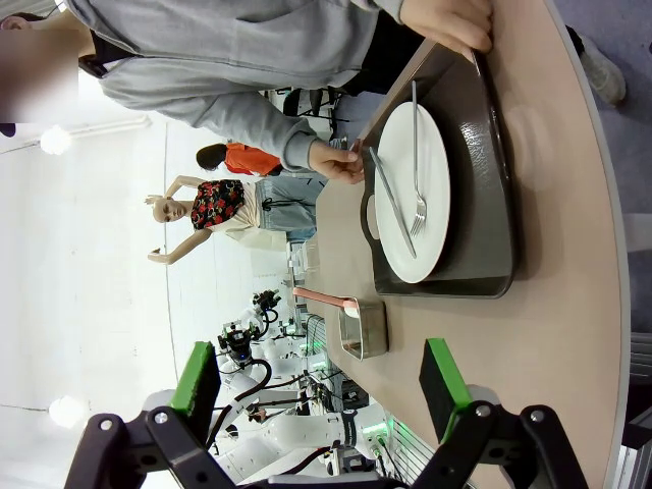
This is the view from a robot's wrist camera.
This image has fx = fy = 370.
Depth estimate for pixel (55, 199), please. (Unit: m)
Looks like 3.80m.
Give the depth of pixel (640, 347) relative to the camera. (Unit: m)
Close to 0.75m.
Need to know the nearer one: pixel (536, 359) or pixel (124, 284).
It looks like pixel (536, 359) is nearer.
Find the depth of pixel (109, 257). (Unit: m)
Estimated at 3.93m.
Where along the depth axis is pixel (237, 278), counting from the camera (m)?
That's 4.32m.
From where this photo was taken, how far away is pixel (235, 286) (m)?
4.30m, roughly.
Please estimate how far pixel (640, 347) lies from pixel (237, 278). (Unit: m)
Looks like 4.07m.
